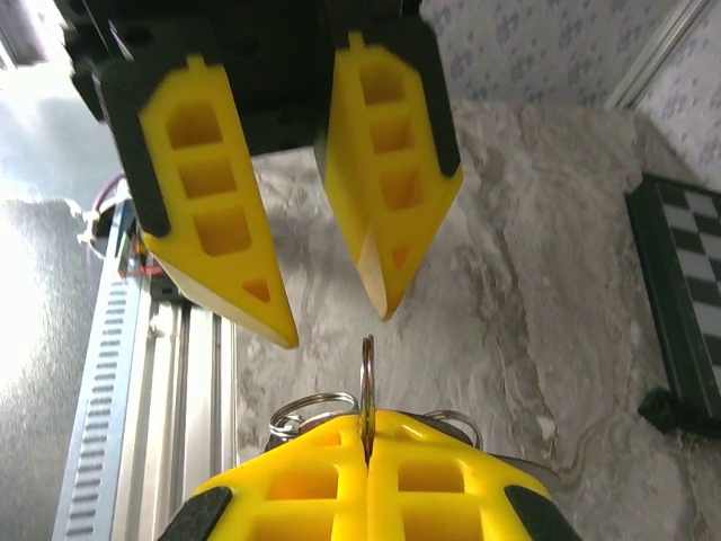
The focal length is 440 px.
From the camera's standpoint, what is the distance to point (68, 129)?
548 millimetres

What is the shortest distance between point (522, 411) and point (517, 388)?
2.4cm

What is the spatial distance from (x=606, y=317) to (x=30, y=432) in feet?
1.92

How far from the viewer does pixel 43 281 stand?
431 millimetres

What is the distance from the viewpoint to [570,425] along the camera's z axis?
430 millimetres

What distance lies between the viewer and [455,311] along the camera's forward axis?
0.48 metres

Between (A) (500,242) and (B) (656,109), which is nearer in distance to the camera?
(A) (500,242)

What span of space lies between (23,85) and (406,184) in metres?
0.70

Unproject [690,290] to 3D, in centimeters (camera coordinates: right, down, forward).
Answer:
(38.0, 2.2, 50.4)

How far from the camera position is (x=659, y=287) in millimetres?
527

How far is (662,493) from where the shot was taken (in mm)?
407

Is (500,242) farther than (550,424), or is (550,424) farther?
(500,242)

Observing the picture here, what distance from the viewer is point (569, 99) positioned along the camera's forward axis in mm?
836

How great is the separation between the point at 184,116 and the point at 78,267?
432mm

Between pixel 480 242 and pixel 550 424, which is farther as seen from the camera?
pixel 480 242

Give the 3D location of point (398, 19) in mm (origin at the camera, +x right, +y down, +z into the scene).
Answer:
(9, -60, 105)

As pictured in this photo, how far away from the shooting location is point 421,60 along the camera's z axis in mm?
105

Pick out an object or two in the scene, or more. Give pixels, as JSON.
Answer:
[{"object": "keyring", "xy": [368, 365]}]
